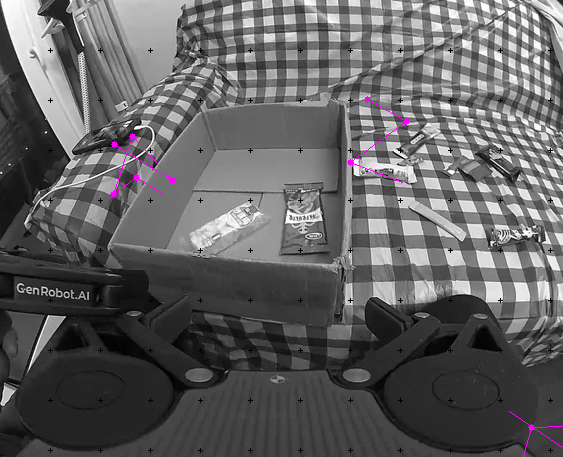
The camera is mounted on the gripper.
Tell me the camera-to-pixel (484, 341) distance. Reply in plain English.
Estimated at 2.6 inches.
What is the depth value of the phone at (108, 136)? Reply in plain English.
That's 15.9 inches.
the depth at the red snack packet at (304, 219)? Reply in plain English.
Depth: 14.8 inches.
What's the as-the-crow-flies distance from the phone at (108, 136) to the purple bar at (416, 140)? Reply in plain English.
Around 24.7 inches, point to point.
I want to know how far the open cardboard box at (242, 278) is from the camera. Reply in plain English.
10.2 inches or so.
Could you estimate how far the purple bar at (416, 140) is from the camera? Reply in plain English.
Depth: 20.0 inches.
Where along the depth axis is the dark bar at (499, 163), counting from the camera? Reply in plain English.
That's 16.6 inches.
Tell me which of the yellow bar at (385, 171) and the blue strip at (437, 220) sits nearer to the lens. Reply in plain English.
That would be the blue strip.
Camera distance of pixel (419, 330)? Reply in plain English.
Looks like 2.9 inches.
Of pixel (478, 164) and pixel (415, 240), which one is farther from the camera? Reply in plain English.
Pixel (478, 164), I'd say.
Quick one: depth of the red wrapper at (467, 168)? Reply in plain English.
It's about 17.2 inches away.
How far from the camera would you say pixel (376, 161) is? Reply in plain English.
19.6 inches from the camera.
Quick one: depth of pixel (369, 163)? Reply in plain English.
Close to 17.9 inches.
